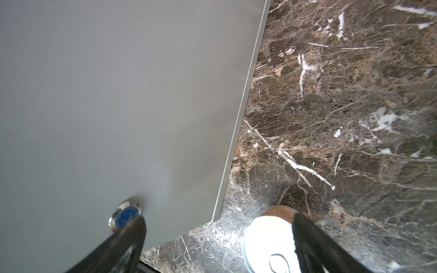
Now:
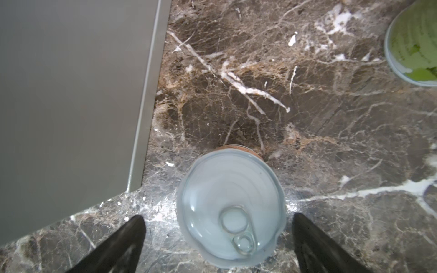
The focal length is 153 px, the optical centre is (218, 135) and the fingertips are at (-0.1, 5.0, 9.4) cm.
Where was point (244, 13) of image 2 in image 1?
[297, 110]
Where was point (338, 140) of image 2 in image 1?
[385, 225]
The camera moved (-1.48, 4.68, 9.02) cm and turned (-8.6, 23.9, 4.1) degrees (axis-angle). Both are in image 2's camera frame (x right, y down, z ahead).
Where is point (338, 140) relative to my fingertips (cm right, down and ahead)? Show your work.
Same point in image 1: (385, 225)
Lens distortion: small
Corrected for the turn = (385, 225) rotated by (8.6, -23.9, -4.1) degrees = (283, 171)
Parallax in x = 283 − 338 = -55 px
Pixels from centre = 283 − 218 = 65 px
Depth = (focal length × move right − pixels from centre × move ahead) / parallax = (153 × (-1.48) − 65 × 9.02) / (-55) = (-226.44 − 586.3) / (-55) = -812.74 / (-55) = 14.8 cm
Right of the camera = (x − centre x) × depth / focal length = (338 − 218) × 14.8 / 153 = 11.6 cm
Down from the camera = (y − centre y) × depth / focal length = (140 − 135) × 14.8 / 153 = 0.5 cm
From the fingertips = (right, down, depth) − fingertips = (11.6, 0.5, 14.8) − (-0.1, 5.0, 9.4) = (11.7, -4.5, 5.4) cm
Would the fingertips close on that exact spot? no
